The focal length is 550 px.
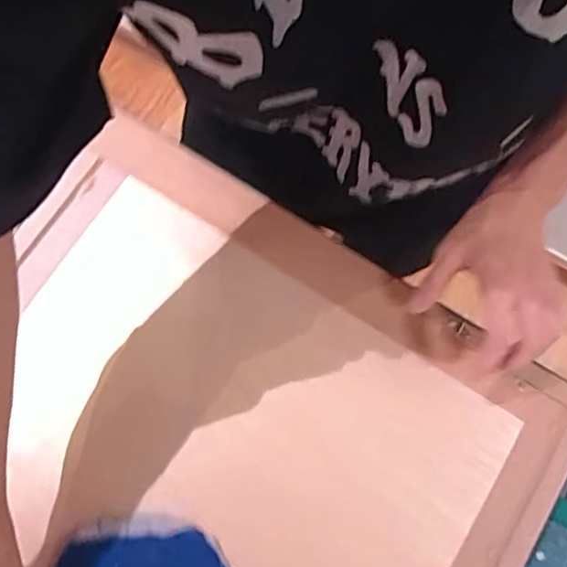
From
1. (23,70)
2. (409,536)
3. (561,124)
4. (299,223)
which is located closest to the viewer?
(23,70)

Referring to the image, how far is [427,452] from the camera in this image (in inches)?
18.09

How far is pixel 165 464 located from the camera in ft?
1.466

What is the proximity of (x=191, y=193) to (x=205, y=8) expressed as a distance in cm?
25.6

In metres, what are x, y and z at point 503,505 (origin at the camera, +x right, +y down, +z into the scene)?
(0.181, 0.182, 0.445)

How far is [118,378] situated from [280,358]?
138 millimetres

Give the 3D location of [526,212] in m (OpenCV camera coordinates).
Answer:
(0.178, -0.052, 0.406)

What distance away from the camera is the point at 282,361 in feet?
1.551

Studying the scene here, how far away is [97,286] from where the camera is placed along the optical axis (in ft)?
2.261

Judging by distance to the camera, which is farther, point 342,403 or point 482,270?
point 342,403

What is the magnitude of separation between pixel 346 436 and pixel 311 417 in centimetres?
3.4

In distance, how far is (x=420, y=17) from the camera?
1.480 ft

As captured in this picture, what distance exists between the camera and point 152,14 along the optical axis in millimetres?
263

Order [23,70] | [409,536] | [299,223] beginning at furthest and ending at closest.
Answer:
[299,223] → [409,536] → [23,70]

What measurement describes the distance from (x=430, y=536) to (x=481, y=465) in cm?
7.3

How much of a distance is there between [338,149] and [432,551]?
1.116 feet

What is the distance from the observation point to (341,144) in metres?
0.462

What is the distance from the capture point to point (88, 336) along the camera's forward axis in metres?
0.682

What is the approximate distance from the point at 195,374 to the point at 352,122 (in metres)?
0.242

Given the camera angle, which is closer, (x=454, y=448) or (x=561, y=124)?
(x=561, y=124)

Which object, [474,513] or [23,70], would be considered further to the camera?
[474,513]

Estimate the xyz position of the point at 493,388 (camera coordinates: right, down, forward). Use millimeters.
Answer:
(176, 88, 458)

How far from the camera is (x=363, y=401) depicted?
478 mm
